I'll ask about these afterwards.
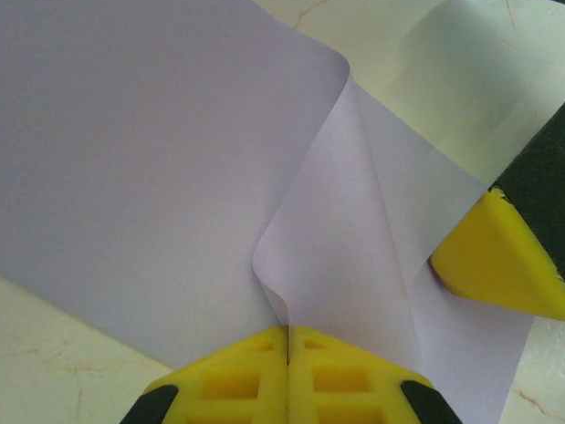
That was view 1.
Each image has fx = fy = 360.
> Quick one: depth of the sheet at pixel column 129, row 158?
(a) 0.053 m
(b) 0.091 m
(b)
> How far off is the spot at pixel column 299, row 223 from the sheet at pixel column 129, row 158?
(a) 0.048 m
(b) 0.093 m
(a)
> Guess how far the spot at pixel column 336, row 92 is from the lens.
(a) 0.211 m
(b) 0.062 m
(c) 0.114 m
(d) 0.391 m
(c)
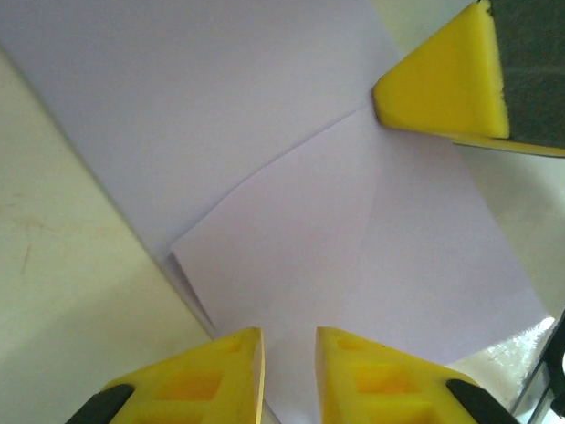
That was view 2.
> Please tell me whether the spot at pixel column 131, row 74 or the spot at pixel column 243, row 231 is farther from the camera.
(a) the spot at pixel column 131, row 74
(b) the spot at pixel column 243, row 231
(b)
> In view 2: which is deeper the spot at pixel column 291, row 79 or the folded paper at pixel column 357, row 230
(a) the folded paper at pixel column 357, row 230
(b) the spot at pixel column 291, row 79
(a)
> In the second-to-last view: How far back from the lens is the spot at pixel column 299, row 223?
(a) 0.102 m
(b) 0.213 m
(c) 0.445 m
(a)
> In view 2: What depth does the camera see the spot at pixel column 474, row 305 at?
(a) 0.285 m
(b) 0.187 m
(b)
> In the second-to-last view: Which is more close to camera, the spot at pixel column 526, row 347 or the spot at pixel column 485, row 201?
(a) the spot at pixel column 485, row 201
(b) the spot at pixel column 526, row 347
(a)
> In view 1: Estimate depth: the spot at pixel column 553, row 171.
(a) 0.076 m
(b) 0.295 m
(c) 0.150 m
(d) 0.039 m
(a)
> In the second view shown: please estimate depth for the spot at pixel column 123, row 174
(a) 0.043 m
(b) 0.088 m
(b)
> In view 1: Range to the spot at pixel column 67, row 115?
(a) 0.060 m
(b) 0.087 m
(b)
